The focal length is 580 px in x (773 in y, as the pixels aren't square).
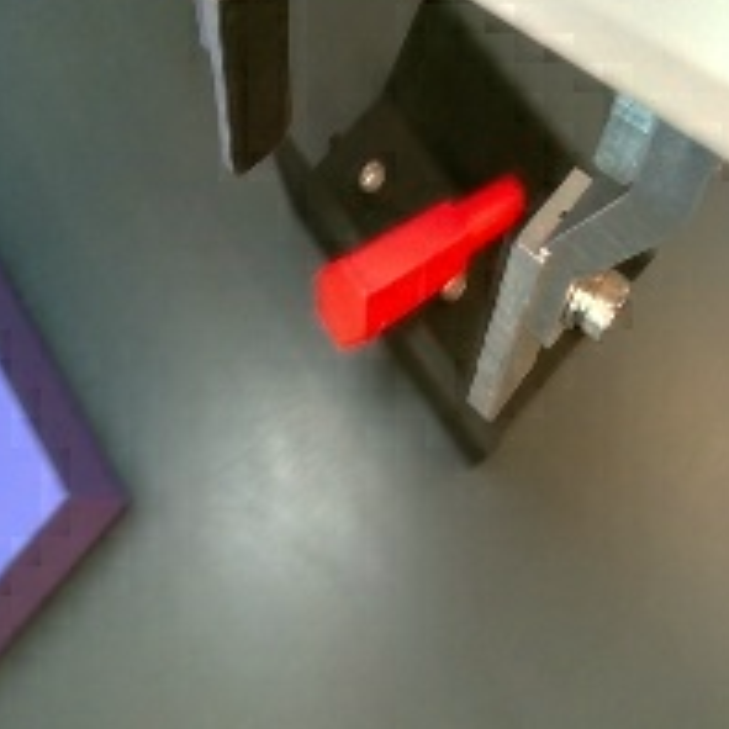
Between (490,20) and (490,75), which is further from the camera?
(490,20)

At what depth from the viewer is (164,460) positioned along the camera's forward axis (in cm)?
25.0

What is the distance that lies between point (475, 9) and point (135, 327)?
0.643 ft

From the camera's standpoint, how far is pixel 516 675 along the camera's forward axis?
23.2 cm

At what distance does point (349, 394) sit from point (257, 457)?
0.045 metres

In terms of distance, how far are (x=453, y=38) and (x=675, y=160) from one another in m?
0.166

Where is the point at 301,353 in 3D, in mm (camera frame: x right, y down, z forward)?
(-28, -4, 255)

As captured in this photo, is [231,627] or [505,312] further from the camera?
[231,627]

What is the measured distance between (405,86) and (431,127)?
0.018m

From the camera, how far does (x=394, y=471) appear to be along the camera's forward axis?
0.246m

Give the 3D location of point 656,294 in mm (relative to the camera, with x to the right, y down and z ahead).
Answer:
(123, -22, 253)

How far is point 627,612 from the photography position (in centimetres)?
23.4

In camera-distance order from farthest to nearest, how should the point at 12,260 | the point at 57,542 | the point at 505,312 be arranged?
the point at 12,260, the point at 57,542, the point at 505,312

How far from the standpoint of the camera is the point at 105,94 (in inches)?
11.03

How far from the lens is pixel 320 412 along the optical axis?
0.251m

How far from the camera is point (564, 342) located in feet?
0.803

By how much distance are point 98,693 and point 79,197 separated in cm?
17.1

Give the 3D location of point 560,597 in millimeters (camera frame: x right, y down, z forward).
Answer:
(78, 70, 236)

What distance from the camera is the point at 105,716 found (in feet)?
0.769

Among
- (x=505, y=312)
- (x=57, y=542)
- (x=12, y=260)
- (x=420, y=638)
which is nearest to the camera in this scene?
(x=505, y=312)

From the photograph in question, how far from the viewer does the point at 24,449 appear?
19.9 cm

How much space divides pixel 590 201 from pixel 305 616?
0.588 feet
